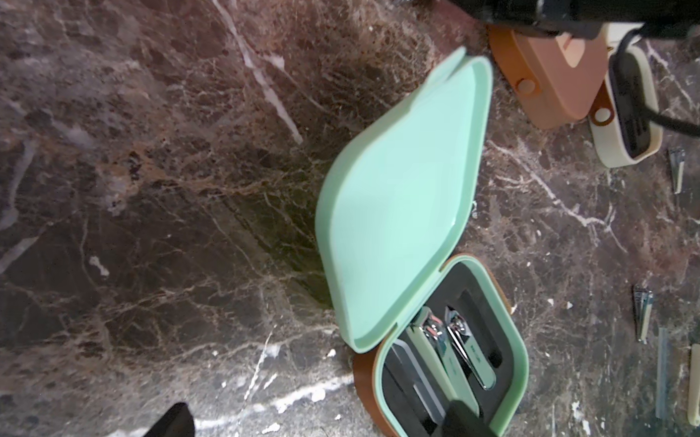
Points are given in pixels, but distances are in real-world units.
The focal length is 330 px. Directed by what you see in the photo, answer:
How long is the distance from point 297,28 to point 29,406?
0.658ft

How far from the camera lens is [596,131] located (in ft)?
1.173

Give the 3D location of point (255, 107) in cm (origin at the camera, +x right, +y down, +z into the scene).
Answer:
(-4.9, -5.3, 16.8)

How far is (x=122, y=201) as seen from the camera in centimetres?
13.1

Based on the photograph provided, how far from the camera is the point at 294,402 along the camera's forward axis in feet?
0.538

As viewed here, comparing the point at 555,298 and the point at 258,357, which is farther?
the point at 555,298

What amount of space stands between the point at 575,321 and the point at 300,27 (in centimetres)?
31.7

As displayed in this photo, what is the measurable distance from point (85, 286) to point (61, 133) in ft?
0.189

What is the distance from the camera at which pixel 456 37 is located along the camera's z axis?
0.855 ft

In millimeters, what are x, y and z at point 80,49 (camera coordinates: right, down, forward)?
(-111, -65, 128)

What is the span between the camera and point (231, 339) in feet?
0.490

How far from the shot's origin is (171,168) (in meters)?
0.143

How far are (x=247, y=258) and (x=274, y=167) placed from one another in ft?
0.152

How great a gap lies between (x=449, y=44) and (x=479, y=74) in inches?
4.99

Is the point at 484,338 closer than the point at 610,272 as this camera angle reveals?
Yes

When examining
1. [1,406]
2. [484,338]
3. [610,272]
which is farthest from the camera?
[610,272]

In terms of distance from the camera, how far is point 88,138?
12.6 centimetres

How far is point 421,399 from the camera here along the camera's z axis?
0.188 metres

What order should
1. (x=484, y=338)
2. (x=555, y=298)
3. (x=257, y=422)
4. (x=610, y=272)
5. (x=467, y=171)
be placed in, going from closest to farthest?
1. (x=257, y=422)
2. (x=467, y=171)
3. (x=484, y=338)
4. (x=555, y=298)
5. (x=610, y=272)

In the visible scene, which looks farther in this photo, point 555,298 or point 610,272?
point 610,272

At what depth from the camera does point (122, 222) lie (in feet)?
0.426

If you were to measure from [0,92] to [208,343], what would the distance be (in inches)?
4.79

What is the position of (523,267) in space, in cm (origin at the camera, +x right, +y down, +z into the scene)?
(13.6, 3.7, 28.0)
